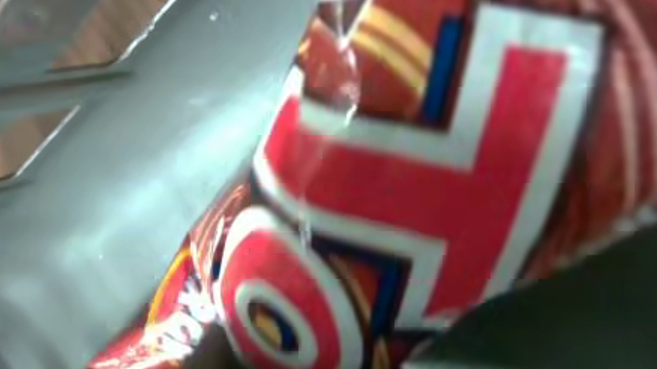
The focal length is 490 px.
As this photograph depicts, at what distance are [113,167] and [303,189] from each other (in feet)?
0.225

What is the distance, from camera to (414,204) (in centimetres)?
6.2

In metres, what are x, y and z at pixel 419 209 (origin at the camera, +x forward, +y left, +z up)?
(0.062, -0.011, -0.003)

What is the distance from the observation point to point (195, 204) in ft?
0.357

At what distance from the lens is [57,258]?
12.7 cm

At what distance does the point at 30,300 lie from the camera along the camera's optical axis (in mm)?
137

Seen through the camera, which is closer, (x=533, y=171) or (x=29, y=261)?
(x=533, y=171)

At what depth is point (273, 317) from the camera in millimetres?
70

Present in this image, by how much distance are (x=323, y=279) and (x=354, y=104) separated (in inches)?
0.93

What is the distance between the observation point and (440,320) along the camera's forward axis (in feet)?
0.215

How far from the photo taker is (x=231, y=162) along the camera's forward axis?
10.5cm

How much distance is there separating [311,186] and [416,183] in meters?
0.014

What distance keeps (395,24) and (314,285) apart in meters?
0.035

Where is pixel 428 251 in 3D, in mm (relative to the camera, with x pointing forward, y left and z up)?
(63, -12, -8)

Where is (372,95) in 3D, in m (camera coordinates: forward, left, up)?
(0.060, -0.005, 0.011)

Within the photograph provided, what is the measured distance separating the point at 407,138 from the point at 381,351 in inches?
1.15

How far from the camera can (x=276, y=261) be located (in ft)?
0.224

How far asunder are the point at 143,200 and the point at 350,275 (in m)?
0.068

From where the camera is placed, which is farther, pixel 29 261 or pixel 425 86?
pixel 29 261

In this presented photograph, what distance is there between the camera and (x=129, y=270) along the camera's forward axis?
0.120 metres
